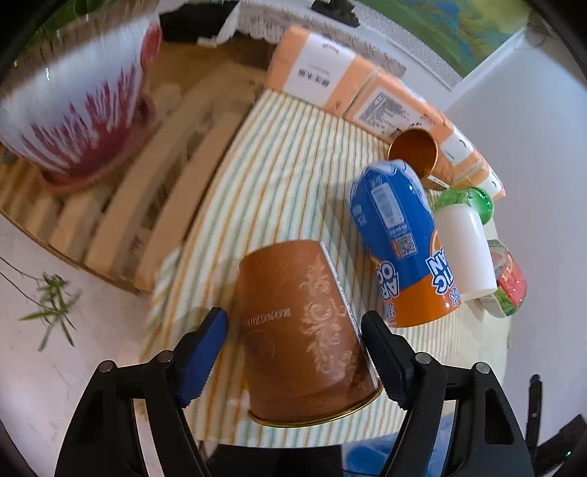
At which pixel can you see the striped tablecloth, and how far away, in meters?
(279, 154), 0.193 meters

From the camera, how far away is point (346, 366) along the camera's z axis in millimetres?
85

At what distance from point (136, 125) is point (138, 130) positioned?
0.011 meters

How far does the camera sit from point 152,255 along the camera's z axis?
5.78 inches

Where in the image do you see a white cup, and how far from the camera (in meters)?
[464, 246], 0.175 meters

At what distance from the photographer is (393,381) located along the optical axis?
0.069 meters

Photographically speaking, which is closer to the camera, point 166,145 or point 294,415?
point 294,415

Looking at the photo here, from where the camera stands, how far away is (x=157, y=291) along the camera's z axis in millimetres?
125

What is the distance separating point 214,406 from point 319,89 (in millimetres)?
318

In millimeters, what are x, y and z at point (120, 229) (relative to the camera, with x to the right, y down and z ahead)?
(-142, -17, 144)

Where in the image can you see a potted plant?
(73,103)

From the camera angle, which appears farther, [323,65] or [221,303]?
[323,65]

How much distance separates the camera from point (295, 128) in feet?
0.704

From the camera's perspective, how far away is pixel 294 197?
184 millimetres

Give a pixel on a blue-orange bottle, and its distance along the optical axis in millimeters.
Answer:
(400, 242), 145 millimeters

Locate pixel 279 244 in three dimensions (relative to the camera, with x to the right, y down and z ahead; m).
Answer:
(-0.007, -0.003, 0.107)

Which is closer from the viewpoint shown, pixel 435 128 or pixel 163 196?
pixel 163 196

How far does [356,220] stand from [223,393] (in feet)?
0.530

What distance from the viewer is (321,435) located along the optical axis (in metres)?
0.127

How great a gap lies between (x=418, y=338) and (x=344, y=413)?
157mm

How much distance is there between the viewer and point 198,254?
14.1cm

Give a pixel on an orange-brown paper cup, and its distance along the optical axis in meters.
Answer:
(301, 330), 0.089 meters
